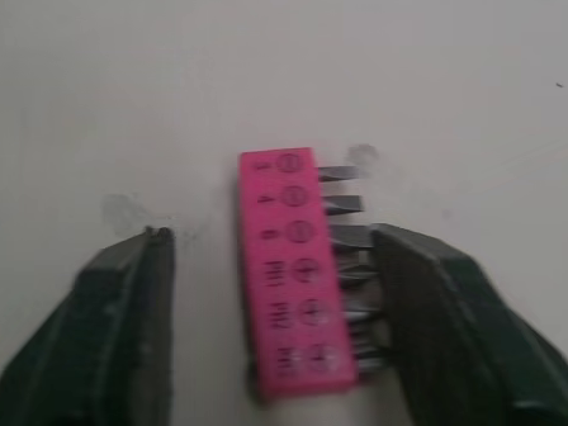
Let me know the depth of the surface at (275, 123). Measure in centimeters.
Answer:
approx. 11.5 cm
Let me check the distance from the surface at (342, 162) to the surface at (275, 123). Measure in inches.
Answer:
approx. 0.7 in
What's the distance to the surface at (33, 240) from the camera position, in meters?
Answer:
approx. 0.096 m
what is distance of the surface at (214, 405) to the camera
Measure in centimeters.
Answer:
approx. 8.6 cm
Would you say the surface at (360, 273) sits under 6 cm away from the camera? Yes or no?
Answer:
no
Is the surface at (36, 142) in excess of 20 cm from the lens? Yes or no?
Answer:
no
